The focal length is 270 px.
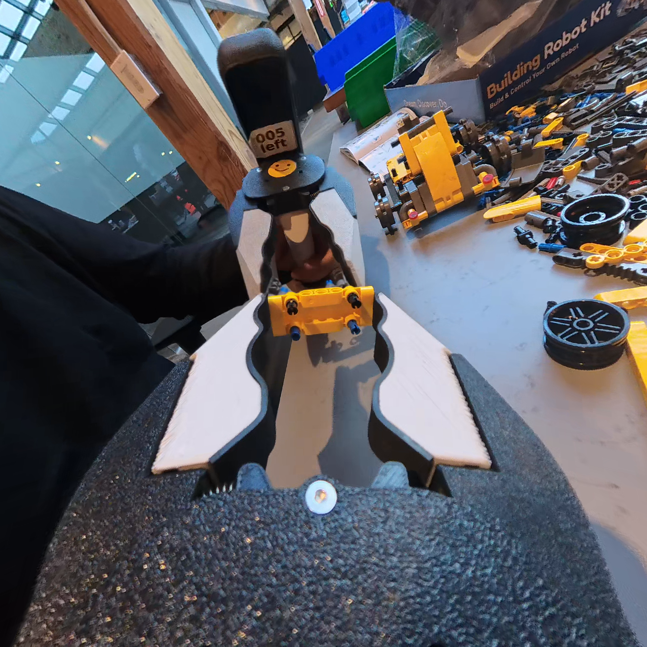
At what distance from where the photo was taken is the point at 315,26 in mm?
4322

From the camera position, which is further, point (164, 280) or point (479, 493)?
point (164, 280)

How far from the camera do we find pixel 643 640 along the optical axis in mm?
84

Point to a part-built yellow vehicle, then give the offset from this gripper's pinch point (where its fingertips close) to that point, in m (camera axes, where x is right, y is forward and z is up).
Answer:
(434, 175), offset (0.099, 0.088, 0.118)

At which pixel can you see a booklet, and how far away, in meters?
(378, 147), 0.481 meters

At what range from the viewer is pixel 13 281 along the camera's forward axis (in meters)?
0.269

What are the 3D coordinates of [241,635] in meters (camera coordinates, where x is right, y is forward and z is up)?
(-0.011, 0.037, -0.042)

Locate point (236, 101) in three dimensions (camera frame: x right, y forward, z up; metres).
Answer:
(-0.062, 0.193, 0.158)

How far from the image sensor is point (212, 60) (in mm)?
3812

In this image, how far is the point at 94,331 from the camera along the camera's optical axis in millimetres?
311

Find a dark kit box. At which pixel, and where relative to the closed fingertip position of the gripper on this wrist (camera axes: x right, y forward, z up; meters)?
(546, 59), offset (0.261, 0.165, 0.295)

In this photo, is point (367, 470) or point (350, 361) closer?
point (367, 470)

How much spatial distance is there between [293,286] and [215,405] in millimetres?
250

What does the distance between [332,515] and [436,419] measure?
0.037 meters

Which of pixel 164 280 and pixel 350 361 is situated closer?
pixel 350 361

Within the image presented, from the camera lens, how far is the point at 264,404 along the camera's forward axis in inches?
2.94

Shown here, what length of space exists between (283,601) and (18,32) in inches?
144.77

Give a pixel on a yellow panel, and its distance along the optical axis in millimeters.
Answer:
(320,311), 147 millimeters

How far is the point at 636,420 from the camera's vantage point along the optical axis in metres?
0.115

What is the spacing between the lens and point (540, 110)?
29.8 centimetres

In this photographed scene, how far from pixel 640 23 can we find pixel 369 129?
44.5 cm
